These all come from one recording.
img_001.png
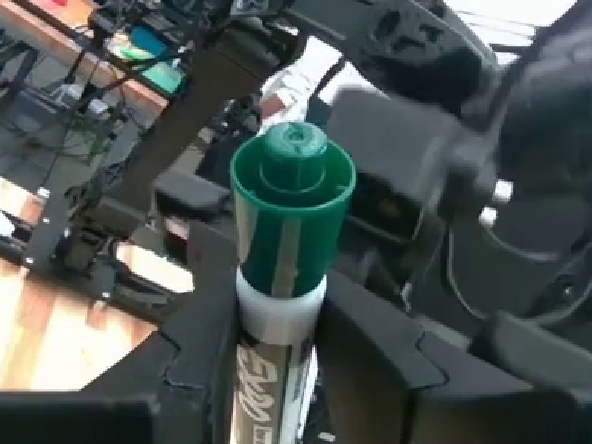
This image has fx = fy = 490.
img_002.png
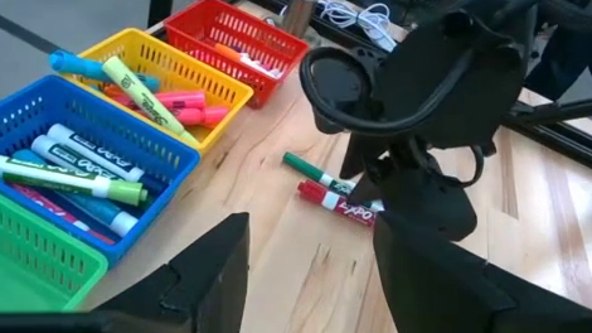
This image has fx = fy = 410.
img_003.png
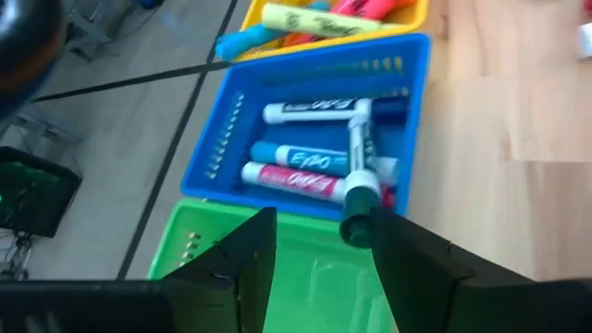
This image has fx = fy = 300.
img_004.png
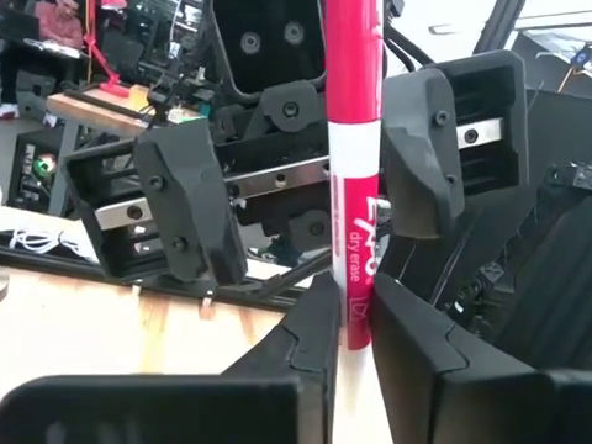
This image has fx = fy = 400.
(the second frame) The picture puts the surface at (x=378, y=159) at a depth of 318mm.
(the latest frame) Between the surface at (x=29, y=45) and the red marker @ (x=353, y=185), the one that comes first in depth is the red marker @ (x=353, y=185).
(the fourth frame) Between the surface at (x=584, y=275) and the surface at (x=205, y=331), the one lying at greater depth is the surface at (x=584, y=275).
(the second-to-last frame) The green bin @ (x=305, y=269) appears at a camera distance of 202mm.
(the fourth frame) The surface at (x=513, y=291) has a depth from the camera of 763mm.
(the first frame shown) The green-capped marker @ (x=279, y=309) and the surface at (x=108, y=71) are 1746mm apart.
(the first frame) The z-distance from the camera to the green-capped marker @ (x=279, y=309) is 88mm.
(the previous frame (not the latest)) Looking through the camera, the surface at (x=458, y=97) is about 203mm away.
